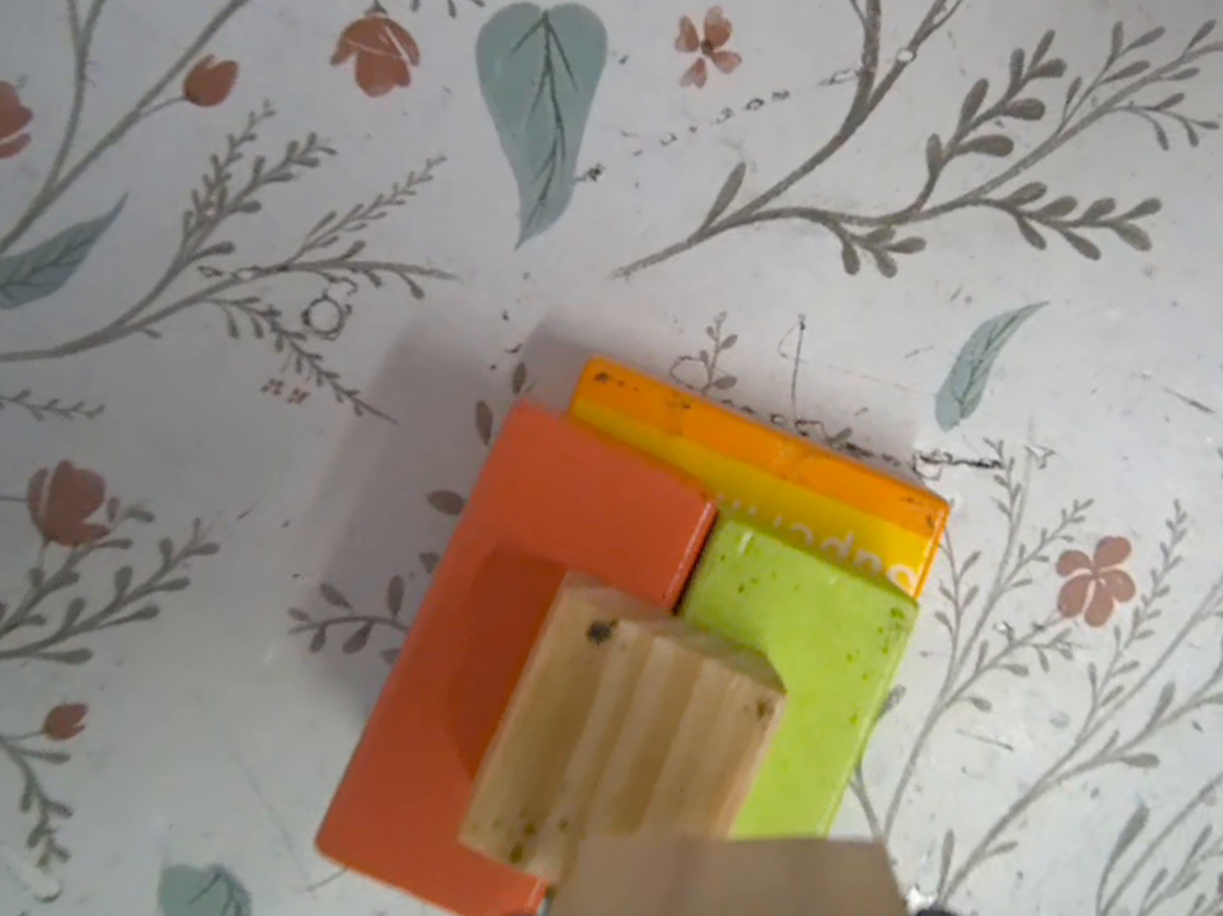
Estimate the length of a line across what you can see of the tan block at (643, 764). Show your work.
Real span ≈ 3.0 cm
Edge pixels: (507, 704), (740, 807)
Span in the image = sqrt((740 - 507)^2 + (807 - 704)^2) = 255 px
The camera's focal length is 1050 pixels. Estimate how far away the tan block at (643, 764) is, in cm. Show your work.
Distance = focal length * real span / span in the image = 1050 * 3.0 / 255 = 12.4 cm
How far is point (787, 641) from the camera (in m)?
0.140
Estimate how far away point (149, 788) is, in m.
0.161
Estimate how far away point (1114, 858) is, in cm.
17.8
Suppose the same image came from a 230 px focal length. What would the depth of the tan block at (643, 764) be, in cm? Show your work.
Distance = focal length * real span / span in the image = 230 * 3.0 / 255 = 2.7 cm
